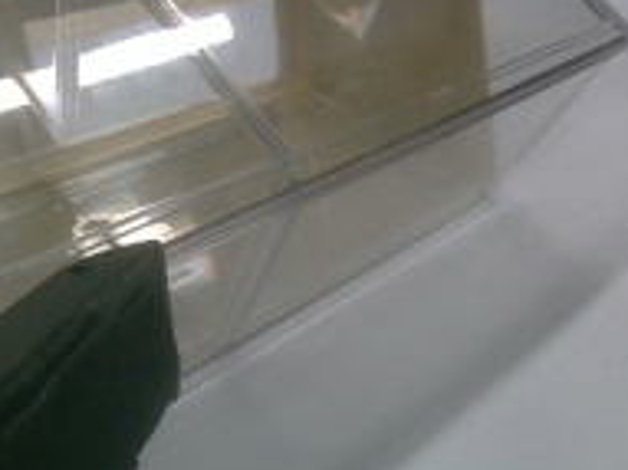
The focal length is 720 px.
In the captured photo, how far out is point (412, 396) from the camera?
0.660ft

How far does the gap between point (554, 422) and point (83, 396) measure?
0.150 metres

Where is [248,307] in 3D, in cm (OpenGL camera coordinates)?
(-1.8, -2.1, -21.1)

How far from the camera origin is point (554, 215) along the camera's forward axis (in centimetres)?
27.0

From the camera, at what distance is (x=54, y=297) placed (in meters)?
0.080

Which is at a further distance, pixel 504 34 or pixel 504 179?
pixel 504 179

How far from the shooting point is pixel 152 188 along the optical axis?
0.981 ft

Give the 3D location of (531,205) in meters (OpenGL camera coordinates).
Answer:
(0.087, 0.012, -0.276)

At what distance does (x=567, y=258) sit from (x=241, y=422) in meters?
0.128

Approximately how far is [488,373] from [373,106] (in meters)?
0.143

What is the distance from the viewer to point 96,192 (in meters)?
0.292

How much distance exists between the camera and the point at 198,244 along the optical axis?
13.2 cm

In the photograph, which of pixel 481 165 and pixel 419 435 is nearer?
pixel 419 435

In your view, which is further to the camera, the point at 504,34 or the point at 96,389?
the point at 504,34

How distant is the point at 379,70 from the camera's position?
29.4 centimetres

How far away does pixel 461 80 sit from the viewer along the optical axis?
0.273 meters

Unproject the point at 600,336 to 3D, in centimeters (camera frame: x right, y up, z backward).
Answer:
(9.0, -3.2, -21.4)

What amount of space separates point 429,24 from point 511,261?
0.315 feet

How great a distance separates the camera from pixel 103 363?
0.077m

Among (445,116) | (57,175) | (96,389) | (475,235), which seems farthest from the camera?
(57,175)

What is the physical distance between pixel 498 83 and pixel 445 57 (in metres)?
0.098

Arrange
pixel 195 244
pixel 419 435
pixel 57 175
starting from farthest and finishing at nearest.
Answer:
pixel 57 175
pixel 419 435
pixel 195 244

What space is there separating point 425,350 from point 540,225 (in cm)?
8.2
